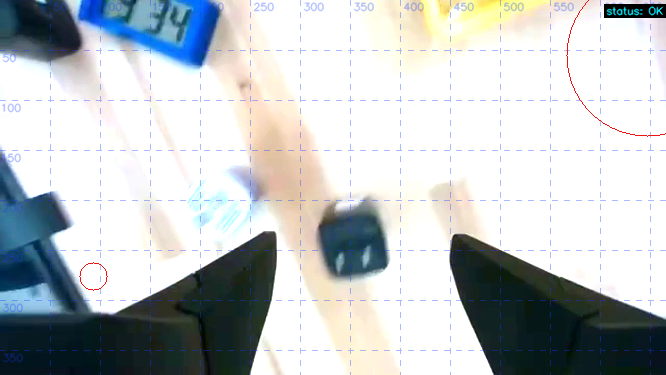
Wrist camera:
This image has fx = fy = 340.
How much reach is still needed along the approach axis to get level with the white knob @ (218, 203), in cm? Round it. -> 6
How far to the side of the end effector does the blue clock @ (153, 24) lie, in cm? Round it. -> left by 10
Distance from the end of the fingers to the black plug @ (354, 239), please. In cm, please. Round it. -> 5
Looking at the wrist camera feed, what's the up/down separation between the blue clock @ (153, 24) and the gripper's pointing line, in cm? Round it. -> up by 7
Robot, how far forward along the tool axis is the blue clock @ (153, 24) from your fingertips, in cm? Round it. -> 10
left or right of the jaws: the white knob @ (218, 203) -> left
